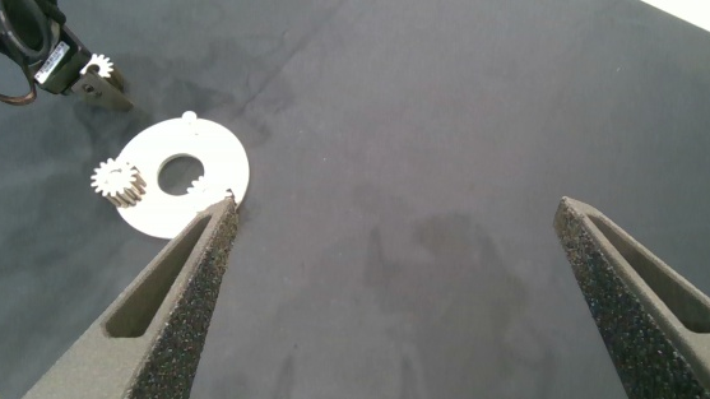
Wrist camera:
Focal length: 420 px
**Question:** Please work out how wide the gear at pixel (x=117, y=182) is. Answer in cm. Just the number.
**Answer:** 5.0

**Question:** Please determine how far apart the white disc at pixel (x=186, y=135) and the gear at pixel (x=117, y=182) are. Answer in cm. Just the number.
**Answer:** 8.3

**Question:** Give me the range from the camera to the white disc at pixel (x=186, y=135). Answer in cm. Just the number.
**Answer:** 43.7

